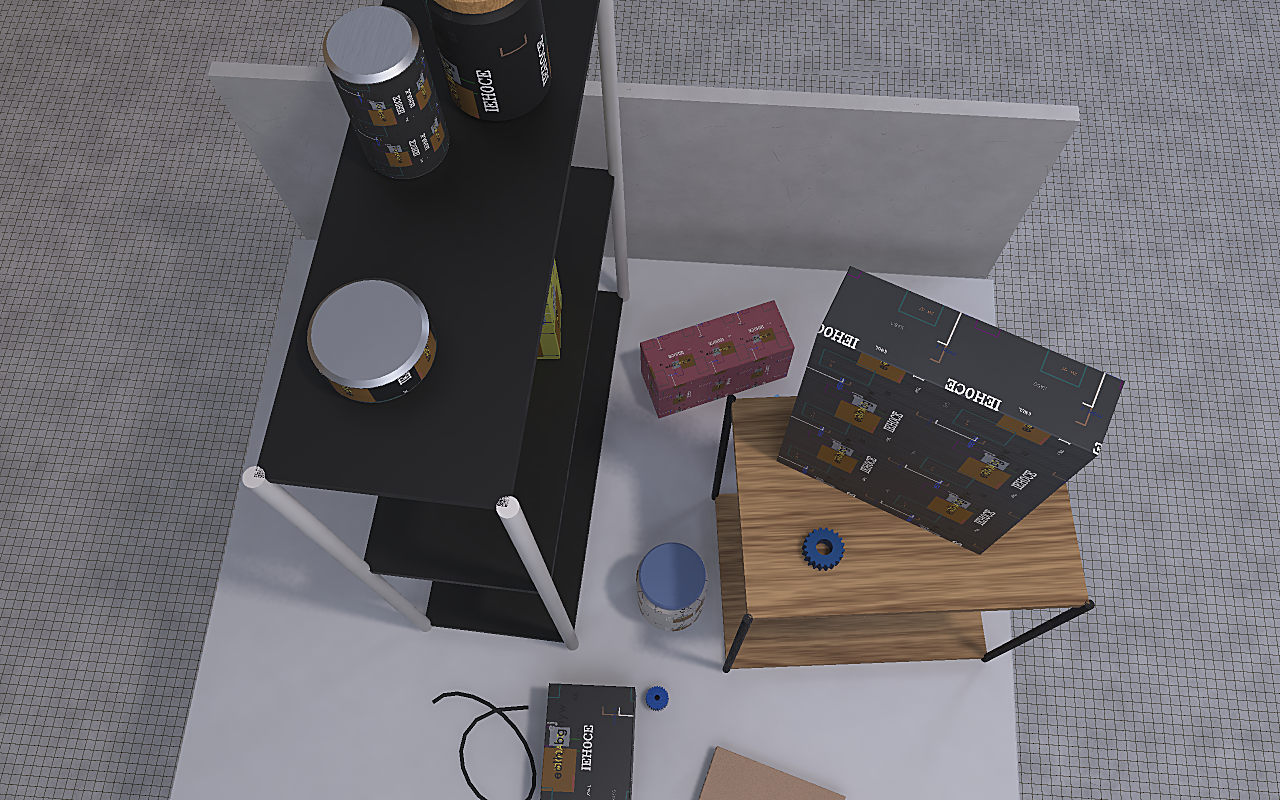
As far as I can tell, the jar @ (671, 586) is 45.9 inches from the camera.
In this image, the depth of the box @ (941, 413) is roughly 30.1 inches.
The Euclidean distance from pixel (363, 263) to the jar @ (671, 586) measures 21.0 inches.
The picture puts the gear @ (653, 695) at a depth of 48.6 inches.
